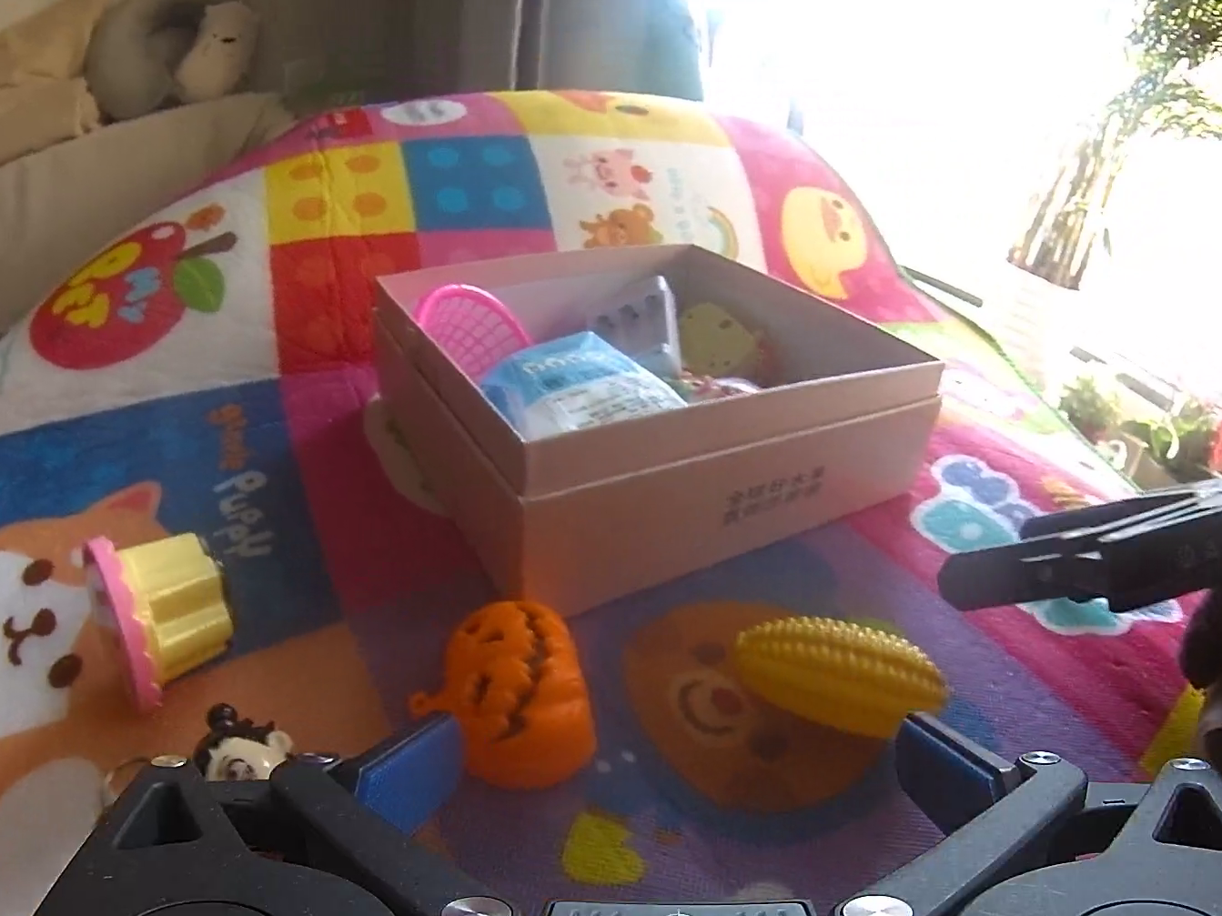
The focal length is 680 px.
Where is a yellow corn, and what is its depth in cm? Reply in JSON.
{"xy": [840, 677], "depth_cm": 18.5}
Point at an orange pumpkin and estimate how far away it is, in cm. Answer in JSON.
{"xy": [521, 693], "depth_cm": 16.6}
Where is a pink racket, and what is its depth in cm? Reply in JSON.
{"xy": [474, 328], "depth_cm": 30.9}
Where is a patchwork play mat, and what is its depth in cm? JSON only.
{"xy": [338, 251], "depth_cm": 35.5}
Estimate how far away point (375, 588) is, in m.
0.227
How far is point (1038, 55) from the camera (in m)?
1.342
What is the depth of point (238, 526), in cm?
24.3
